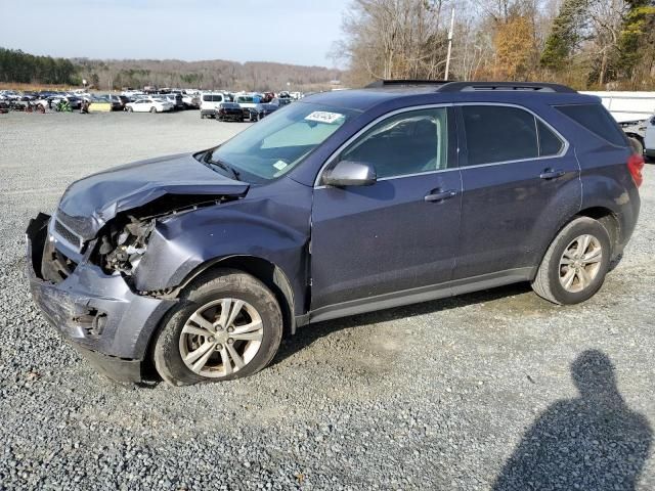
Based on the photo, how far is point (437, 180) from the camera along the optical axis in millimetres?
3830

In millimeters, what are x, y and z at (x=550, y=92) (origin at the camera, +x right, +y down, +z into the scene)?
(1919, -1319, 4590)

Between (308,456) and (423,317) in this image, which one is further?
(423,317)

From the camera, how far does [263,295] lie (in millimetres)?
3365

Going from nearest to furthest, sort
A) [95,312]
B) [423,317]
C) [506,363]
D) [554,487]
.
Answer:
[554,487]
[95,312]
[506,363]
[423,317]

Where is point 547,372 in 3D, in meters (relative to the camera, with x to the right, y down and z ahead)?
(1.52, 0.88, 3.69)

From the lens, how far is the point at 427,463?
278 cm

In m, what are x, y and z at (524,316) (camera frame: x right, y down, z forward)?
(1.69, 0.61, 4.56)

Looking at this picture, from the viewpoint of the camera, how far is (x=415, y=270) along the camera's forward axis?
3.89m

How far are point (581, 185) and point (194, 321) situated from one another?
332cm

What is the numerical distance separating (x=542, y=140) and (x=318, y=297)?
2294mm

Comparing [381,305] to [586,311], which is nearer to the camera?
[381,305]

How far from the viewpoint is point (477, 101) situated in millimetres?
4102

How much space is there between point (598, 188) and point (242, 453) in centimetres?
363

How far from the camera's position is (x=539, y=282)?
463 cm

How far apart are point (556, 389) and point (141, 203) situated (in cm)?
288

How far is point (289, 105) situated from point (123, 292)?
252cm

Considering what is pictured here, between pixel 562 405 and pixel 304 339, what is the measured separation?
184cm

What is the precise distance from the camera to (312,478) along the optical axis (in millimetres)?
2652

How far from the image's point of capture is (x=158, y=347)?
10.4 ft

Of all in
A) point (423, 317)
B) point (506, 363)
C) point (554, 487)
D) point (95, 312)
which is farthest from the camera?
point (423, 317)

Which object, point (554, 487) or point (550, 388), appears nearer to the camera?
point (554, 487)

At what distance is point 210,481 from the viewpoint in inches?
103
